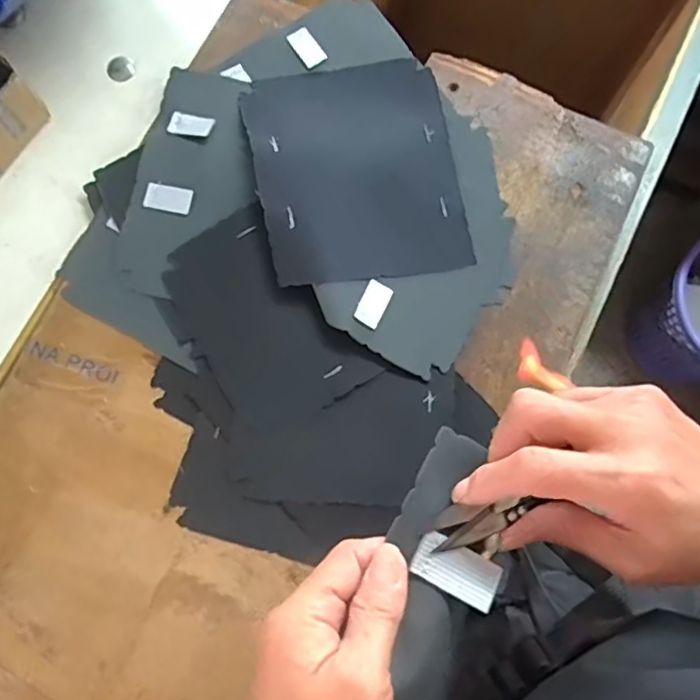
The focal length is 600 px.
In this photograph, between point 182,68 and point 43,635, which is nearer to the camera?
point 43,635

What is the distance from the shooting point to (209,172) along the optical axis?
48.9cm

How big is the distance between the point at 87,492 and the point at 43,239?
8.37 inches

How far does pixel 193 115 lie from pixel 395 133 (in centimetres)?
17.1

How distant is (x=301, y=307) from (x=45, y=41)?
35.1 cm

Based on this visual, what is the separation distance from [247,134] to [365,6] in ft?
0.61

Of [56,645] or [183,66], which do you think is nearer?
[56,645]

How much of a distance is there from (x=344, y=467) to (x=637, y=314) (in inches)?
42.74

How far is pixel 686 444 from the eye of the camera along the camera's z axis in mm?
235

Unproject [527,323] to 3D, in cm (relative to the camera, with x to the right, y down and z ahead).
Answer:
(14.4, -2.1, 48.4)

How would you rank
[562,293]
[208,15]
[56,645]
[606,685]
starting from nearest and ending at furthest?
[606,685] → [56,645] → [562,293] → [208,15]

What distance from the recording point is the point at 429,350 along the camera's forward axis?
0.47 meters

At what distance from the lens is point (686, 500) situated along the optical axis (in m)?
0.21

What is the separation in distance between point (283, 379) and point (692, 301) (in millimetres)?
858

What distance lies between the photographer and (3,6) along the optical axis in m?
0.42

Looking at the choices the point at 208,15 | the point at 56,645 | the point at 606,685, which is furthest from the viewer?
the point at 208,15

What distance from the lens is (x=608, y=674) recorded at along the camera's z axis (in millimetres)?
224

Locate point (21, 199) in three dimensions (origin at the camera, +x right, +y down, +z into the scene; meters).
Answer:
(-0.278, -0.127, 0.504)

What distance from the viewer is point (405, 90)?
52.2 cm

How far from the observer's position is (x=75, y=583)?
436 millimetres

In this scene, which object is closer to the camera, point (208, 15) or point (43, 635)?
point (43, 635)

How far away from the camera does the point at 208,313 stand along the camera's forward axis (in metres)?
0.47

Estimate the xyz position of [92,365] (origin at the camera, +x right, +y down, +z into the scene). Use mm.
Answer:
(-202, 12, 468)
